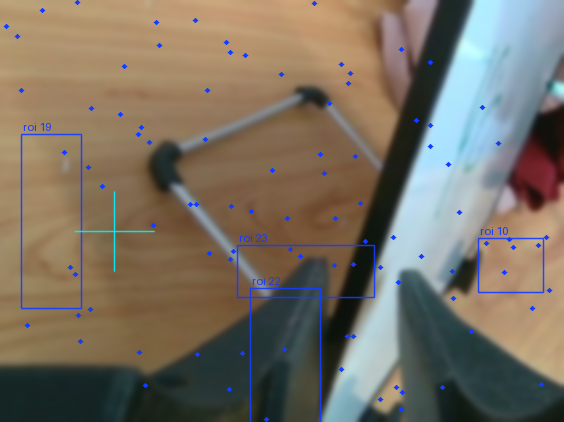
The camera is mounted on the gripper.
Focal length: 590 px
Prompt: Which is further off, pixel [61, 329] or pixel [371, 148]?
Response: I think pixel [371, 148].

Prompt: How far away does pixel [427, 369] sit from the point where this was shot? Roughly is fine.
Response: Around 80 millimeters.

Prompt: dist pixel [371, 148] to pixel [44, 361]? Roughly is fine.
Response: Around 274 millimeters.

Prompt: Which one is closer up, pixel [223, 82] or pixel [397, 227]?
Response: The nearer one is pixel [397, 227].

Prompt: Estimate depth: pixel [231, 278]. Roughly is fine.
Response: About 273 millimeters.

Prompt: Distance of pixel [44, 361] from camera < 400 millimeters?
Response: Yes

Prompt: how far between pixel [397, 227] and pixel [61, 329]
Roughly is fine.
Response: It's about 133 millimeters.

